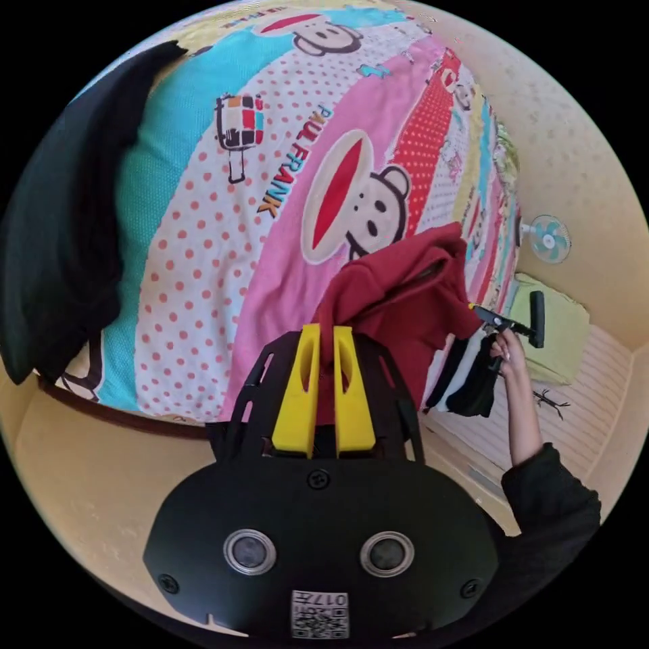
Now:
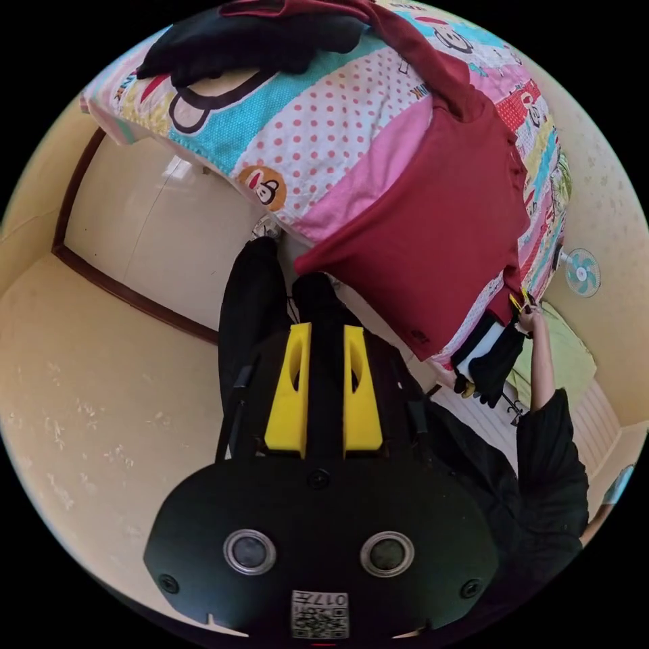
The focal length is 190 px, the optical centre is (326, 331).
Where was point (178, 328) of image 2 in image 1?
[174, 433]
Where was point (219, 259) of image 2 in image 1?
hidden
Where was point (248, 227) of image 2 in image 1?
hidden
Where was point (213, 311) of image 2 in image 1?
hidden
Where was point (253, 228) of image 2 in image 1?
hidden
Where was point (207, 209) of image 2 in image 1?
hidden
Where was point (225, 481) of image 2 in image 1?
on the gripper
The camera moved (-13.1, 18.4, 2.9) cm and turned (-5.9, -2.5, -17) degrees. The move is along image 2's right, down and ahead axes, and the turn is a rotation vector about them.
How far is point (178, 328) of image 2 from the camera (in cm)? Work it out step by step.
Match in image 1: (174, 433)
Lens distortion: too large to triangulate
Depth by eye ≈ 64.6 cm
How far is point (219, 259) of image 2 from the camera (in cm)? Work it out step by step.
Match in image 1: hidden, so can't triangulate
Depth by eye ≈ 63.1 cm
